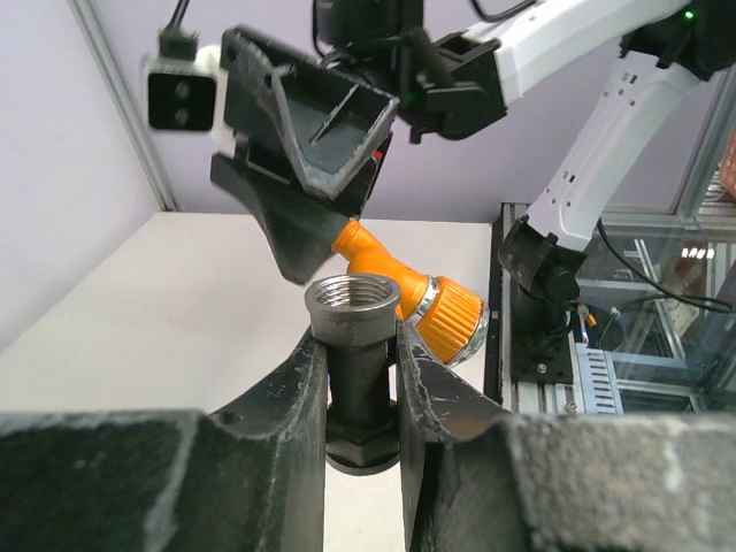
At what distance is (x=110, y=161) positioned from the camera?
844mm

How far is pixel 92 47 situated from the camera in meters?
0.789

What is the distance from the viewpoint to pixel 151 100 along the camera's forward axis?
0.887 ft

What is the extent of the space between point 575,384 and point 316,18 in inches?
18.31

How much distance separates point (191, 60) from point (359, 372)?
245mm

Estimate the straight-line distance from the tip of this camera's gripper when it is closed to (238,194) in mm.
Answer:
164

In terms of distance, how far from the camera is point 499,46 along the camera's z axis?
325 mm

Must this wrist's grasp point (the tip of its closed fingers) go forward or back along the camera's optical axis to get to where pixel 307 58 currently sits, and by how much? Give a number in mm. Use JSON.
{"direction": "forward", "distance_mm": 86}

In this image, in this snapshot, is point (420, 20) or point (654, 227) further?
point (654, 227)

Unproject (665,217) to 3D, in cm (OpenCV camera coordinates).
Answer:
(49.6, -9.9, 74.8)

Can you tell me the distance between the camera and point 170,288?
0.742 meters

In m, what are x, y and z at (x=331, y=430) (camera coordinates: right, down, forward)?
(-0.011, 0.042, 0.123)

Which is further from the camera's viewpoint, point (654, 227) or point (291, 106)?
point (654, 227)

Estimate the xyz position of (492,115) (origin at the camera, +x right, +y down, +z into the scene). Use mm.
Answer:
(95, -126, 347)

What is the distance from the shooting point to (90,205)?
806mm

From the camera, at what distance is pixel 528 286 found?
0.507 meters

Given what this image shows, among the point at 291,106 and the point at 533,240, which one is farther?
the point at 533,240

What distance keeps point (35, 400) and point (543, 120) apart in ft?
2.795

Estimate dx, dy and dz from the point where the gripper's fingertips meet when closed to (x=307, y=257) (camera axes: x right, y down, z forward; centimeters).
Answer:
(-3.0, -2.9, 8.0)

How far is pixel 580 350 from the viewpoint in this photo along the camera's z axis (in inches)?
22.03

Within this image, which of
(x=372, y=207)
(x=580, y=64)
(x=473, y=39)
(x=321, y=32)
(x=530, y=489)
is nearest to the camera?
(x=530, y=489)

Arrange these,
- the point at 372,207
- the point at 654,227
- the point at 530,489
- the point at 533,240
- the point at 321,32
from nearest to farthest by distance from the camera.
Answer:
the point at 530,489 < the point at 321,32 < the point at 533,240 < the point at 654,227 < the point at 372,207

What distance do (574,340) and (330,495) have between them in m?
0.354

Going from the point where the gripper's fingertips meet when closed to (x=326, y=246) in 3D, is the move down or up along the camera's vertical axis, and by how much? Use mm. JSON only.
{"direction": "up", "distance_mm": 35}

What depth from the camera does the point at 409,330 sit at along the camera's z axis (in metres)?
0.130

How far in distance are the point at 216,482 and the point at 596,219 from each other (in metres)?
0.516
